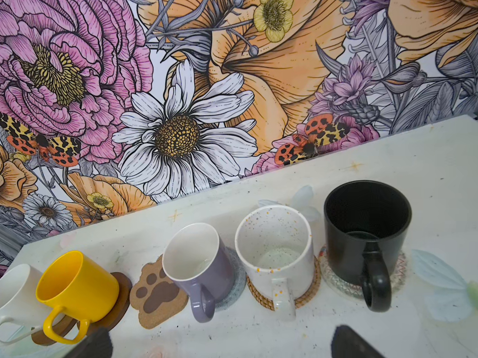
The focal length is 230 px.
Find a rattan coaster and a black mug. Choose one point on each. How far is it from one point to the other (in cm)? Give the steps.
Rattan coaster: at (312, 290), depth ≈ 30.9 cm
Black mug: at (367, 210), depth ≈ 28.3 cm
Gap in the image plane ≈ 11.7 cm
Depth gap = 30.9 - 28.3 = 2.6 cm
Distance = √(gap in the image plane² + depth gap²) = √(11.7² + 2.6²) = 12.0 cm
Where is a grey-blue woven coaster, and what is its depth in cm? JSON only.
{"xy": [229, 301], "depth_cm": 34.1}
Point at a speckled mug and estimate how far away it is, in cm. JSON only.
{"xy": [274, 248], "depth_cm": 35.4}
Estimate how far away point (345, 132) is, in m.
0.467
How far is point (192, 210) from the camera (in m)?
0.511
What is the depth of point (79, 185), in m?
0.571
